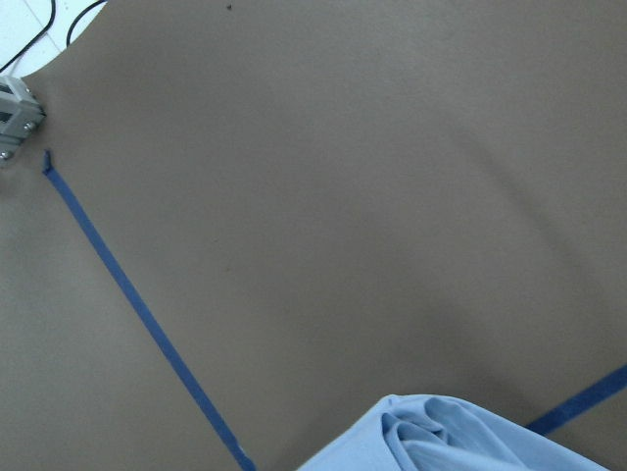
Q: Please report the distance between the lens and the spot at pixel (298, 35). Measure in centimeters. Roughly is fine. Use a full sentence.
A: From the viewpoint of this photo, the spot at pixel (298, 35) is 29 centimeters away.
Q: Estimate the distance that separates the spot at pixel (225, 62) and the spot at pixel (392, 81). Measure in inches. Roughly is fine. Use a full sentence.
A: The actual distance between the spot at pixel (225, 62) and the spot at pixel (392, 81) is close to 5 inches.
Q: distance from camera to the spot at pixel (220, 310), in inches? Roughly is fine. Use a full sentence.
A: The distance between the lens and the spot at pixel (220, 310) is 12 inches.
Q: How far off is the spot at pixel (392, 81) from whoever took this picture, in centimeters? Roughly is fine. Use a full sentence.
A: The estimated depth of the spot at pixel (392, 81) from the camera is 27 centimeters.
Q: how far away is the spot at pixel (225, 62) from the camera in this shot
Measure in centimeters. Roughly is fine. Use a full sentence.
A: Along the camera's viewing axis, the spot at pixel (225, 62) is 31 centimeters out.
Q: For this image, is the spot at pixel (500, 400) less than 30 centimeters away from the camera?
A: Yes
